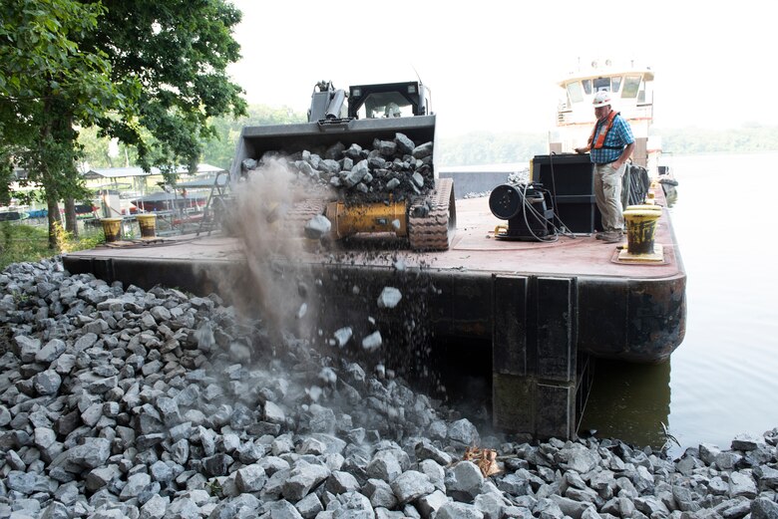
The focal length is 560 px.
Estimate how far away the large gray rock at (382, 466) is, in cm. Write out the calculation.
Edges: (366, 469), (402, 469)
Actual size ≈ 19.5 cm
Size in the image = 402 − 366 = 36 px
Distance from the camera = focal length × actual size / size in the image = 560 × 19.5 / 36 = 303.3 cm
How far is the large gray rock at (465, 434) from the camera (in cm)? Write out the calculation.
Edges: (447, 434), (479, 434)
Actual size ≈ 22.7 cm
Size in the image = 479 − 447 = 32 px
Distance from the camera = focal length × actual size / size in the image = 560 × 22.7 / 32 = 397.2 cm
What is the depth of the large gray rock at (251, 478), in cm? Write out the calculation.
Edges: (234, 478), (266, 478)
Actual size ≈ 16.6 cm
Size in the image = 266 − 234 = 32 px
Distance from the camera = focal length × actual size / size in the image = 560 × 16.6 / 32 = 290.5 cm
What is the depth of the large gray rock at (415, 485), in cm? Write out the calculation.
Edges: (393, 493), (429, 477)
Actual size ≈ 19.4 cm
Size in the image = √((429 − 393)² + (493 − 477)²) = 39 px
Distance from the camera = focal length × actual size / size in the image = 560 × 19.4 / 39 = 278.6 cm
